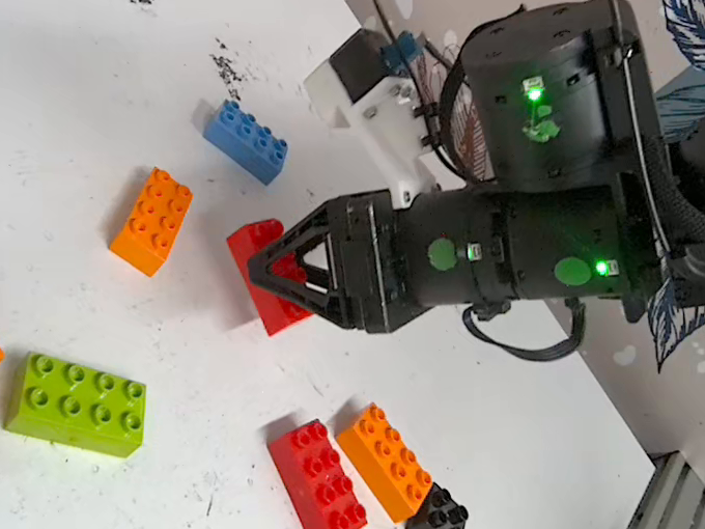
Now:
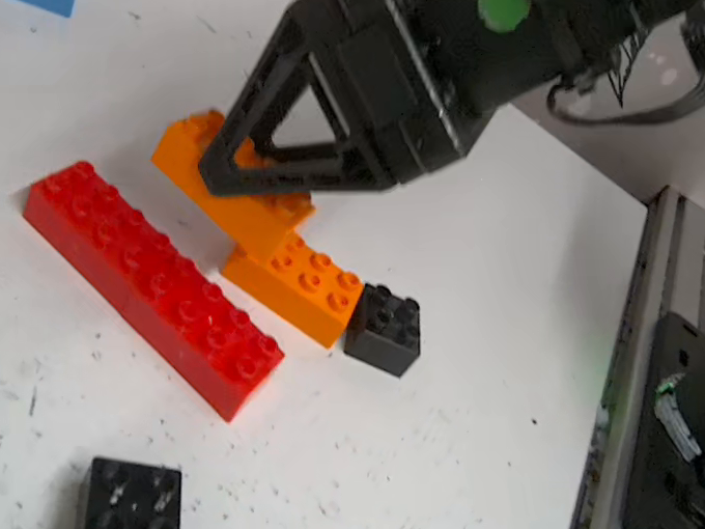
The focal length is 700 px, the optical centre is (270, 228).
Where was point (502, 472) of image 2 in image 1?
out of view
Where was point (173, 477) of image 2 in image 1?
out of view
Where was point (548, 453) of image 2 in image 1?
out of view
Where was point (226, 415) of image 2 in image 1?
out of view
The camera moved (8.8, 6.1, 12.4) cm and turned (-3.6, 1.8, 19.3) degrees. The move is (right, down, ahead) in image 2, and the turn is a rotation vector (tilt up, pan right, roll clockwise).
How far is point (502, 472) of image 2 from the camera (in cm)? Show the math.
In image 1: out of view, so can't triangulate
Depth by eye ≈ 33.6 cm
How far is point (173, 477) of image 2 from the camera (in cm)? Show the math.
In image 1: out of view, so can't triangulate
Depth by eye ≈ 23.9 cm
